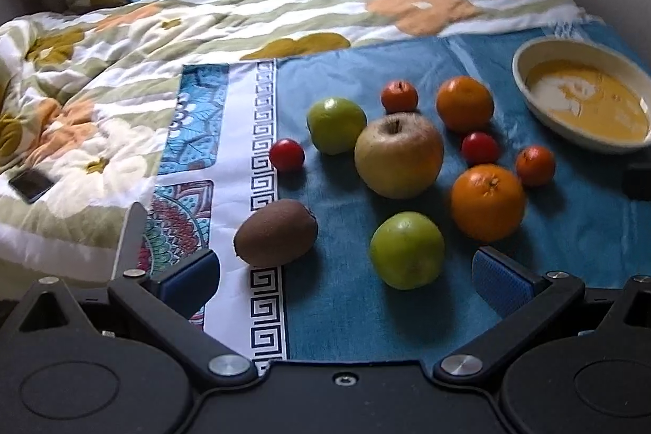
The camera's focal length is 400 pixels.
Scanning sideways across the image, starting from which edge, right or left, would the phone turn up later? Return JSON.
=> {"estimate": "right"}
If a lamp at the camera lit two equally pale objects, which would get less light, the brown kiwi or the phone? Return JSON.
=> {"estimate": "the phone"}
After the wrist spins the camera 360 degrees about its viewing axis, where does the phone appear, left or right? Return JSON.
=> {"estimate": "left"}
